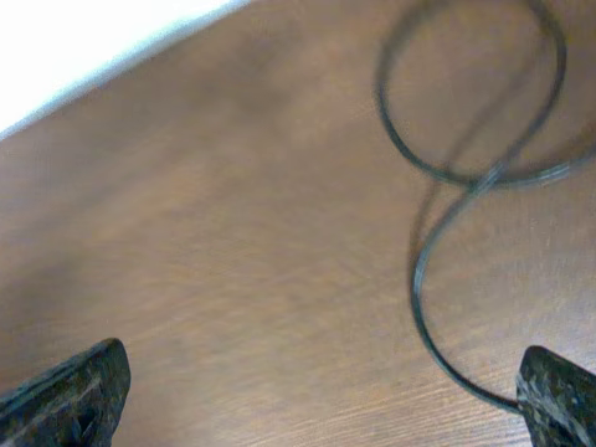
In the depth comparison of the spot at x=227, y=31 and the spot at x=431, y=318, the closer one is the spot at x=431, y=318.
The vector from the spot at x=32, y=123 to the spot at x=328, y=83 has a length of 30 centimeters.
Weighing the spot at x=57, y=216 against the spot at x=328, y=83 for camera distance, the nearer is the spot at x=328, y=83.
